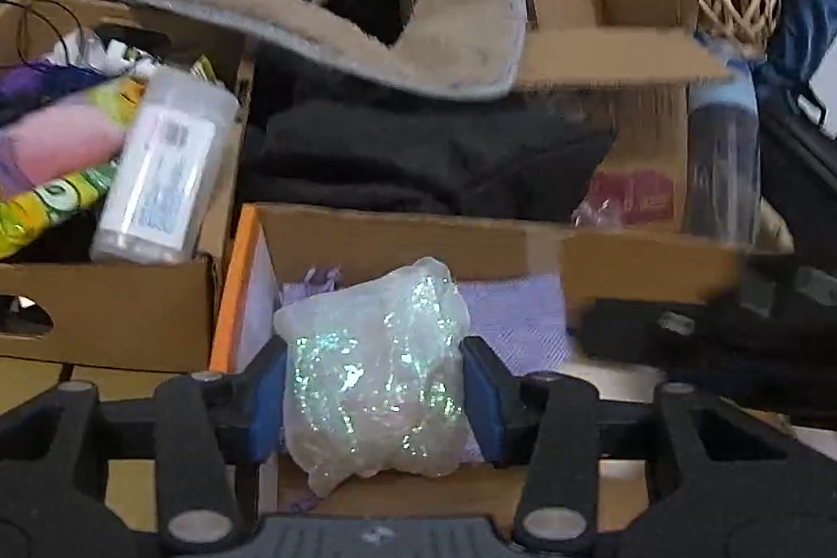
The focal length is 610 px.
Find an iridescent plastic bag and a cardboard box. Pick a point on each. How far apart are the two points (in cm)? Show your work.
Iridescent plastic bag: pixel (376, 378), depth ≈ 14.4 cm
Cardboard box: pixel (137, 317), depth ≈ 23.8 cm
Offset in the image plane ≈ 10.1 cm
Depth offset = 23.8 − 14.4 = 9.4 cm
Distance = √(offset in the image plane² + depth offset²) = √(10.1² + 9.4²) = 13.8 cm
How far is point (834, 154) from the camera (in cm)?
58.8
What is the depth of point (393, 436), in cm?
14.0
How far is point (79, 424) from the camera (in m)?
0.078
